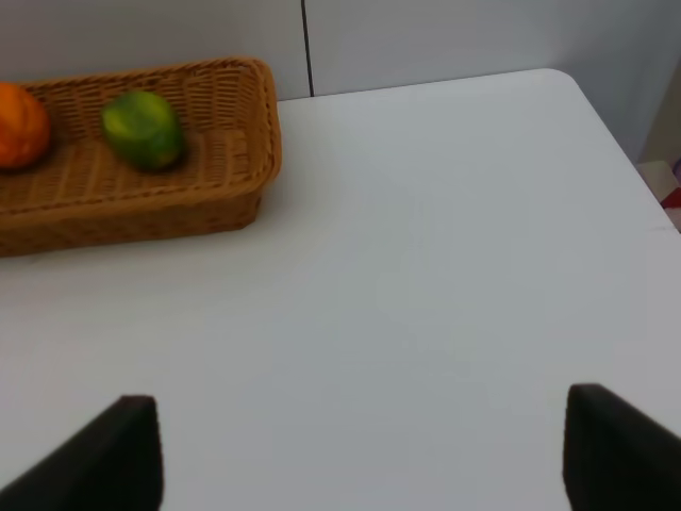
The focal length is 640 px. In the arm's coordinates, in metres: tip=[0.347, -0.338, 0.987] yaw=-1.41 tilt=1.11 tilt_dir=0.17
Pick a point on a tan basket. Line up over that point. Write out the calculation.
Tan basket: at (138, 201)
Going straight down, the gripper lands: below the image
Offset right in the image ≈ -0.156 m
Offset up in the image ≈ 0.291 m
Image right, in the arm's axes = (cos(yaw), sin(yaw)) = (cos(-1.41), sin(-1.41)) = (0.160, -0.987)
Image up, in the arm's axes = (-sin(yaw), cos(yaw)) = (0.987, 0.160)
Move = offset right × image right + offset up × image up = -0.156 × (0.160, -0.987) + 0.291 × (0.987, 0.160) = (0.262, 0.201) m
New position = tip + move = (0.347, -0.338) + (0.262, 0.201) = (0.609, -0.137) m
Length of the move = √(0.262² + 0.201²) = 0.330 m
Already lined up (within 0.02 m)? 0.330 ≥ 0.02, so no
